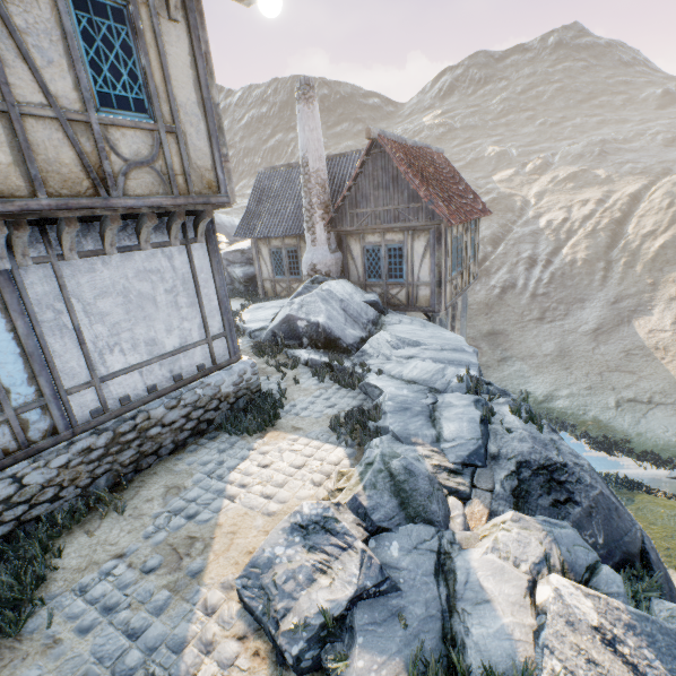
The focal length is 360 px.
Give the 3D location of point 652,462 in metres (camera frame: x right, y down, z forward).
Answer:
(15.68, 6.23, 17.87)

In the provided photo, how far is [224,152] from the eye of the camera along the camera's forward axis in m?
6.15

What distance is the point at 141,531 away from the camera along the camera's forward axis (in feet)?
15.4

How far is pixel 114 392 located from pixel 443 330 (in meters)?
8.69

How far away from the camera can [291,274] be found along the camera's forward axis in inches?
652

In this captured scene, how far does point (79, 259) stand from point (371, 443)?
500cm

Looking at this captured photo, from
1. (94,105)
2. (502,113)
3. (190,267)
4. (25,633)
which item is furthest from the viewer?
(502,113)

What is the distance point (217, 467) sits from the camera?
582 centimetres

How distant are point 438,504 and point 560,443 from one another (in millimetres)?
2636

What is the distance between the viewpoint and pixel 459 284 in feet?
48.5

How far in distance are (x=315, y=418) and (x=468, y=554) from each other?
149 inches

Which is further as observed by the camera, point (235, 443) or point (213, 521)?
point (235, 443)

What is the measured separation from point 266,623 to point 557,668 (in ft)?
7.99

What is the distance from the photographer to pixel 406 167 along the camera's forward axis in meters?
12.0

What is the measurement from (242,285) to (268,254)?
370 cm

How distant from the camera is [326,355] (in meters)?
9.42

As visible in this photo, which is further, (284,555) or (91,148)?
(91,148)

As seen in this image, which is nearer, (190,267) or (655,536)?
(190,267)

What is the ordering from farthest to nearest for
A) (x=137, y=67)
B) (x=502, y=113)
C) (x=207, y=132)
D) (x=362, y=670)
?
(x=502, y=113) > (x=207, y=132) > (x=137, y=67) > (x=362, y=670)

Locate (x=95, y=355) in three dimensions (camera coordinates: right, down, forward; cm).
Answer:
(-357, 26, 534)

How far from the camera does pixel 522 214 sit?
150ft

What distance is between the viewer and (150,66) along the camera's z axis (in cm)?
498

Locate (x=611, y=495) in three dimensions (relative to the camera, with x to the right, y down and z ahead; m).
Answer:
(3.82, 2.21, 5.01)
